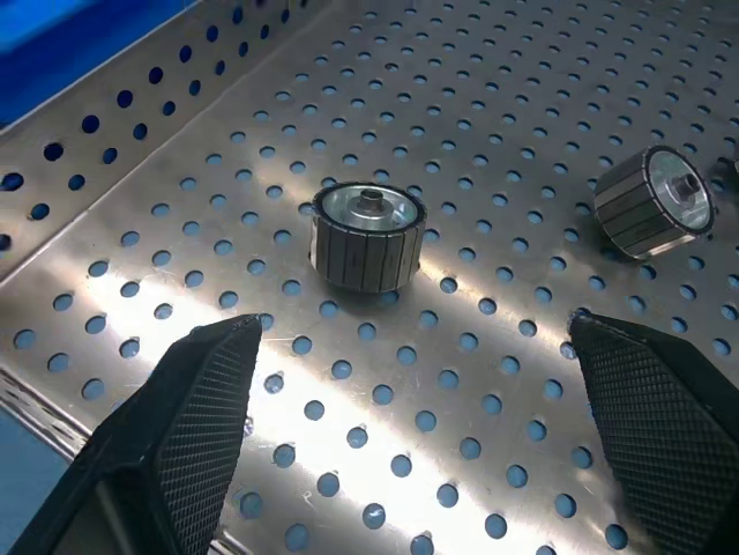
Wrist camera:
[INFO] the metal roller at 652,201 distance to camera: 0.16 metres
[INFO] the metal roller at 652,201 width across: 0.04 metres
